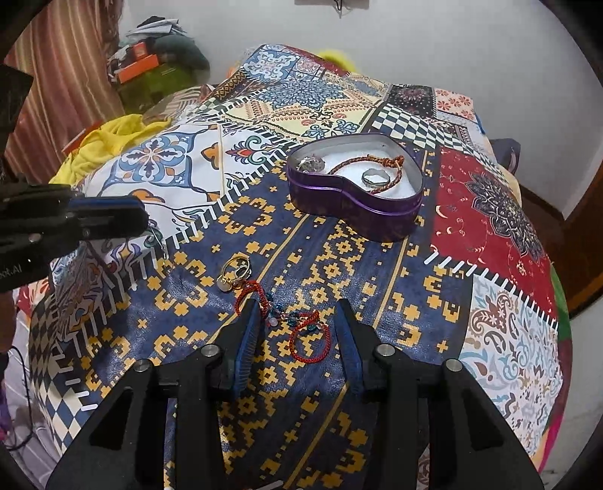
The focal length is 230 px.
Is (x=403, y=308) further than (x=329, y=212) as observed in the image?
No

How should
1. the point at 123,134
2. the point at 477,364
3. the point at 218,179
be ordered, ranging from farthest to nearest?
the point at 123,134 > the point at 218,179 > the point at 477,364

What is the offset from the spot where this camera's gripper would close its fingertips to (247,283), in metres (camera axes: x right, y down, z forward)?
(-0.029, -0.016, 0.005)

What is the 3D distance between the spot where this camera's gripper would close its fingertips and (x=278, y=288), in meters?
0.02

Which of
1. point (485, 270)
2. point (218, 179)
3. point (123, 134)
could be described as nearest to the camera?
point (485, 270)

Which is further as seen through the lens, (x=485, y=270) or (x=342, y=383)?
(x=485, y=270)

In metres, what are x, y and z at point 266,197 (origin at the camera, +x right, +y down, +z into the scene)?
(-0.023, -0.042, 0.184)

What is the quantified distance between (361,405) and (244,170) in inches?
7.94

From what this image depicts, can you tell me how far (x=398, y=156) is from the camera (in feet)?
0.52

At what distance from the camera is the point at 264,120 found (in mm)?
248

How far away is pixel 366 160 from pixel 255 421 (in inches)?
7.63

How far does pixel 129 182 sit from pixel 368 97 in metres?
0.33

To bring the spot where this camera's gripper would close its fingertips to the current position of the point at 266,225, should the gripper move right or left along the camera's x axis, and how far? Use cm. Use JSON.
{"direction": "left", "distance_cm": 2.1}

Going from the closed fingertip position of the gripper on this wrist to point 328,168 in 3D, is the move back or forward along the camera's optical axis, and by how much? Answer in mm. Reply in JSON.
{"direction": "forward", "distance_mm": 45}

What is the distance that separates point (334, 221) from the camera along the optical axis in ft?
0.53

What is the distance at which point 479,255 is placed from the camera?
127 millimetres

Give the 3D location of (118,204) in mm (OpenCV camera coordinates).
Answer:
(-100, -25, 103)

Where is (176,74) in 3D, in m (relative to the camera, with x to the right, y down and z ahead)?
(-0.822, -1.221, 1.125)

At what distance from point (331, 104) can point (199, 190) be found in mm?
205

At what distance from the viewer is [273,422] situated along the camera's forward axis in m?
0.08

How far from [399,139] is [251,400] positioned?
28.3cm

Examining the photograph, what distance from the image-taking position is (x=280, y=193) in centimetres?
18.7

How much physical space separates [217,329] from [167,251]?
6.4cm

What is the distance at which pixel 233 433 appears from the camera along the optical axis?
0.08 m

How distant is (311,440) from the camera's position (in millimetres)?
77

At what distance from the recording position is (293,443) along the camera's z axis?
2.99 inches

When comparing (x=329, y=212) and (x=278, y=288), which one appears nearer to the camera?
(x=278, y=288)
